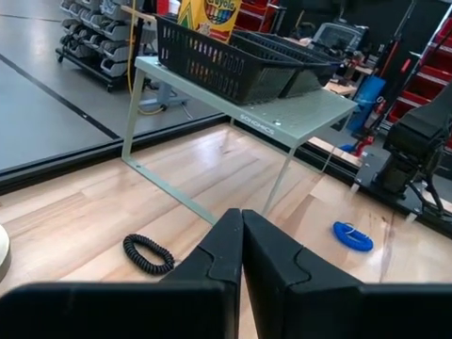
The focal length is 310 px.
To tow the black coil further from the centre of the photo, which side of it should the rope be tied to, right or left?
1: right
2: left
2: left
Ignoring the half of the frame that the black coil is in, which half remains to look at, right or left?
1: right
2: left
1: right
